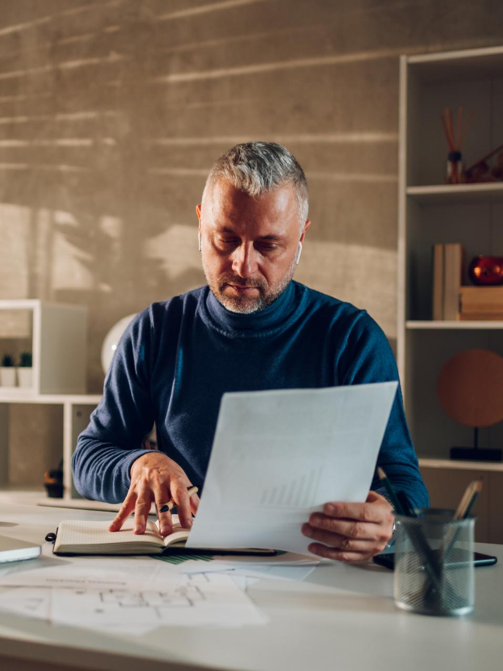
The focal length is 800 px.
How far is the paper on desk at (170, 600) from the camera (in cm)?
95.8
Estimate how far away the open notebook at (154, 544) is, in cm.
122.8
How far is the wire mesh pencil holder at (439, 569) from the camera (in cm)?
96.0
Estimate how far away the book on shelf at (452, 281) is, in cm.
250.8
